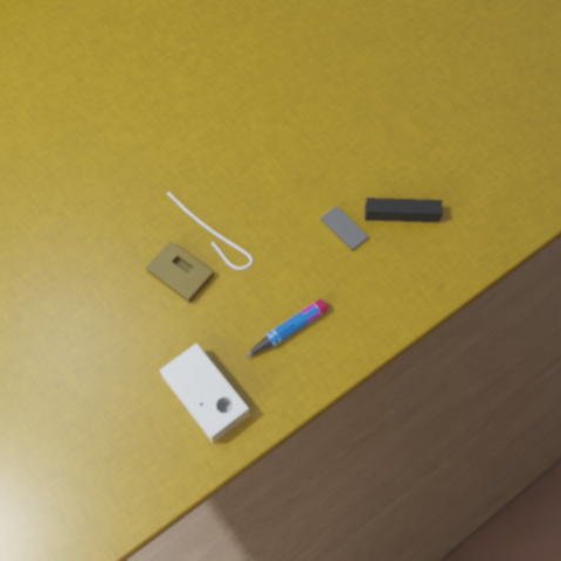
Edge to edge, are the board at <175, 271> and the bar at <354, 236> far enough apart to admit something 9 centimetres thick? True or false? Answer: True
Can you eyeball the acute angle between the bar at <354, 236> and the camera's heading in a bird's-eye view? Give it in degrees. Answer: Around 42°
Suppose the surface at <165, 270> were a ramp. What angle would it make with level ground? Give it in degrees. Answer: Around 0°
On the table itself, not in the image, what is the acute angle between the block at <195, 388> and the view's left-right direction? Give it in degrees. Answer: Around 51°
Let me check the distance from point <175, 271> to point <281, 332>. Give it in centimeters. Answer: Around 15 centimetres
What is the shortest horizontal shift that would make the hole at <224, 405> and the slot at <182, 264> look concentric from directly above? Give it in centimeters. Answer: Around 19 centimetres
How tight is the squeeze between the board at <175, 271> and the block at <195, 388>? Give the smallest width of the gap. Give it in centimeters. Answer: Around 6 centimetres
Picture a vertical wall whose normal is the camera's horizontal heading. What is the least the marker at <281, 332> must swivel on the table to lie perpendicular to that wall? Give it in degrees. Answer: Around 53°
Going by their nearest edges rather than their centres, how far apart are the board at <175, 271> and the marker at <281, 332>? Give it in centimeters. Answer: Around 10 centimetres
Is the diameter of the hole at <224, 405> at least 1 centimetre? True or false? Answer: True
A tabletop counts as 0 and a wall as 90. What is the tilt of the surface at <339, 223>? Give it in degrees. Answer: Around 0°
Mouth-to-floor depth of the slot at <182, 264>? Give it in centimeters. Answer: Around 1 centimetre
